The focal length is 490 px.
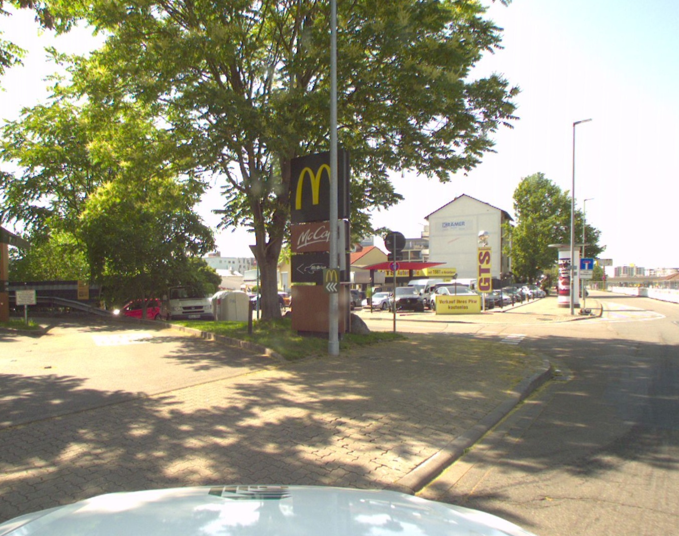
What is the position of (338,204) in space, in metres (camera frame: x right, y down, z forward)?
(-0.12, -1.42, 11.47)

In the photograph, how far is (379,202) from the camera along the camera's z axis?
13628 mm

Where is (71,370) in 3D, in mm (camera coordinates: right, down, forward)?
(-4488, 1678, 7389)

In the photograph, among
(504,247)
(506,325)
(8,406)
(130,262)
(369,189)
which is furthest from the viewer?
(504,247)

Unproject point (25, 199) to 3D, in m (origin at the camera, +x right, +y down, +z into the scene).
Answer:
(-12.87, -2.87, 18.16)

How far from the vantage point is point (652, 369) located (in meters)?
10.2

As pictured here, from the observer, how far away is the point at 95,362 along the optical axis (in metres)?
8.20

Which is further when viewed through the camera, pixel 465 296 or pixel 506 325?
pixel 465 296

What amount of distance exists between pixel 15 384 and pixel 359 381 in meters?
4.98

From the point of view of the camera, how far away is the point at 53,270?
25346 mm

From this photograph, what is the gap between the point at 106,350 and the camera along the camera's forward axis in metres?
9.85

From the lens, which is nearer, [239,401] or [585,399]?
[239,401]

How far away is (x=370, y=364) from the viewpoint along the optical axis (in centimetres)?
896

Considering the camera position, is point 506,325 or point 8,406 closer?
point 8,406

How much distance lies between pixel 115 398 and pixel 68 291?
17.4 metres

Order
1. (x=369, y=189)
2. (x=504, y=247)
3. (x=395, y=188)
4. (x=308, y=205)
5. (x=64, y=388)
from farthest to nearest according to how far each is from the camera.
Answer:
(x=504, y=247) → (x=395, y=188) → (x=369, y=189) → (x=308, y=205) → (x=64, y=388)

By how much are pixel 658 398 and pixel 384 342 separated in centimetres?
579

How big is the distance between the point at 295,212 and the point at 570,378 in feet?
21.5

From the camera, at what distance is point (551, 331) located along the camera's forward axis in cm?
1865

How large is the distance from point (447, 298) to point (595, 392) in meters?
21.6

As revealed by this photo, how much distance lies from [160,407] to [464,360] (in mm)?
6448

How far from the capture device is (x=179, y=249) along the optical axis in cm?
2075

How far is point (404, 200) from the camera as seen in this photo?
529 inches
